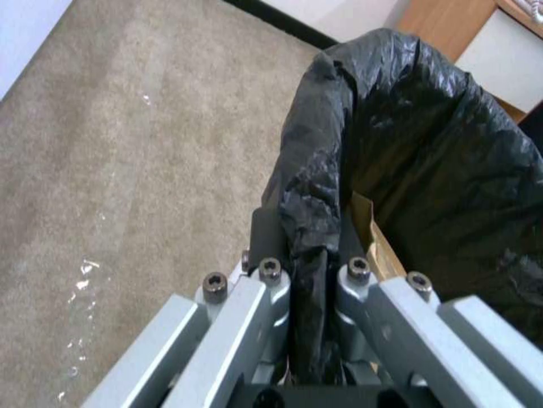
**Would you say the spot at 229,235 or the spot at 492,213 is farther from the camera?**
The spot at 229,235 sits farther back.

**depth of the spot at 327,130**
11.2 cm or so.

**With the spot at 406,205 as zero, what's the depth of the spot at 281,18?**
The spot at 281,18 is 84.8 cm farther back.

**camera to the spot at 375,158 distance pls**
Its depth is about 18.8 cm.

